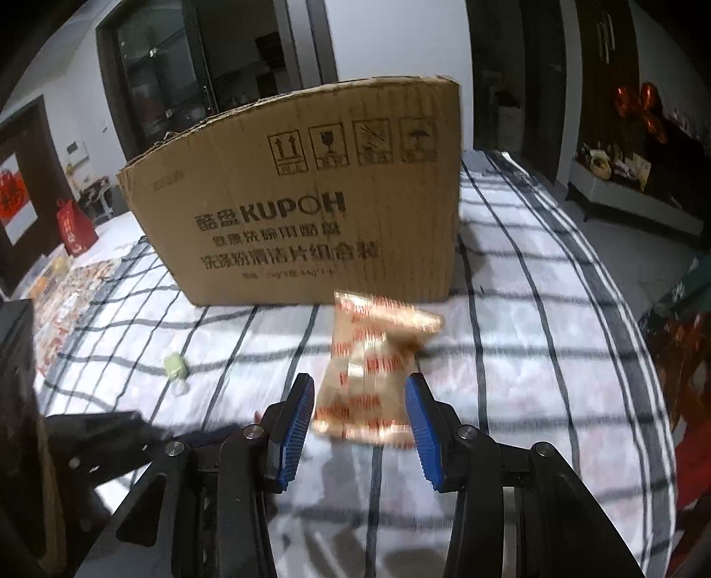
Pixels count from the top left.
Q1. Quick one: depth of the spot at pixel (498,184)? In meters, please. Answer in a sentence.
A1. From the viewpoint of this photo, the spot at pixel (498,184) is 0.328 m away.

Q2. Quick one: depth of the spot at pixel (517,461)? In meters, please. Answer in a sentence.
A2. From the viewpoint of this photo, the spot at pixel (517,461) is 0.064 m away.

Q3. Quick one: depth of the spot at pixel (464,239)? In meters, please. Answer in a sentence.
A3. From the viewpoint of this photo, the spot at pixel (464,239) is 0.243 m away.

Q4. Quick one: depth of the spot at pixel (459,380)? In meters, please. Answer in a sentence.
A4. From the viewpoint of this photo, the spot at pixel (459,380) is 0.152 m away.

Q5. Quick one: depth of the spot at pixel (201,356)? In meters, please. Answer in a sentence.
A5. From the viewpoint of this photo, the spot at pixel (201,356) is 0.190 m away.

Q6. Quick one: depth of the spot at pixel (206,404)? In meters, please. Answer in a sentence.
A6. From the viewpoint of this photo, the spot at pixel (206,404) is 0.160 m away.

